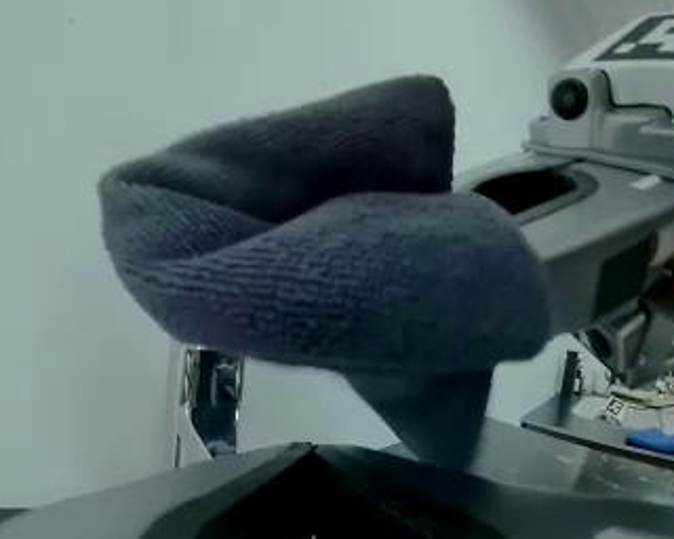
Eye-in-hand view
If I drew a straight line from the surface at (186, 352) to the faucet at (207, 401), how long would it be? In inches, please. roughly 1.3 inches
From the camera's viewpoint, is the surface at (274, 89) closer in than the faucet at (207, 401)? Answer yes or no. No
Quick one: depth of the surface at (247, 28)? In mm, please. Its depth is about 274 millimetres.
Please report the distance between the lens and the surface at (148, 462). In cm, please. Looks like 20.7 centimetres.
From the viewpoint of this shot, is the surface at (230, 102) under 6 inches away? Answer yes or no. No
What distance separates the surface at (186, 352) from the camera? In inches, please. That's 6.9 inches.
